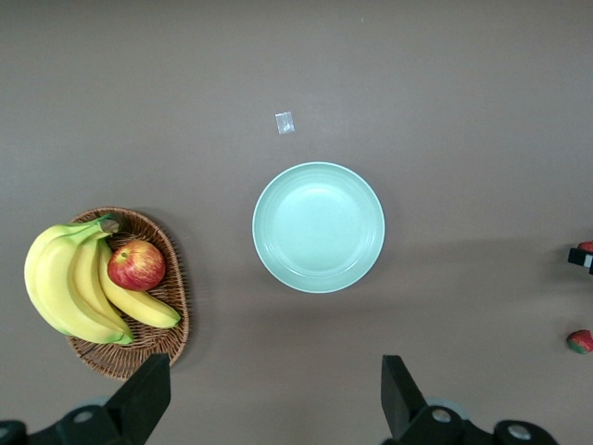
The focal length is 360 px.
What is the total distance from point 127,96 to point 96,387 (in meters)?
0.489

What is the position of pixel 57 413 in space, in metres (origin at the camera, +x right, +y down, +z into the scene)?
(-0.422, 0.326, 0.623)

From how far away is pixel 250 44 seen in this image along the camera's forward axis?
53.7 cm

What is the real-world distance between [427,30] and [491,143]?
0.630ft

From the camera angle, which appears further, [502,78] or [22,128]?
[22,128]

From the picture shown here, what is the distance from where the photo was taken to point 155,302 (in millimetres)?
556

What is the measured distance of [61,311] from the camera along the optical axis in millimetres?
484

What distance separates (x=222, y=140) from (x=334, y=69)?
0.200 metres

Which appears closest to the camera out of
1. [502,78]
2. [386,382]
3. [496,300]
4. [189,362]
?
[386,382]

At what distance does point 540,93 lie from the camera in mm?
524

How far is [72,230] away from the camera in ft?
1.626

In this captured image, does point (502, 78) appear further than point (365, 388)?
No

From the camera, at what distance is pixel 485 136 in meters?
0.535

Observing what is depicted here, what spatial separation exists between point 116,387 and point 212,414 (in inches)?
6.79

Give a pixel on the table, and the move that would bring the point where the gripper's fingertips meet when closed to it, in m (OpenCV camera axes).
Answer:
(275, 399), offset (-0.030, 0.227, 0.436)

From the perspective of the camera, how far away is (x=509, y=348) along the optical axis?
571mm

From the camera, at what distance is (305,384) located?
59.4 cm

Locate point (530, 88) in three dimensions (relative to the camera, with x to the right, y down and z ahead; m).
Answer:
(0.340, -0.203, 0.524)
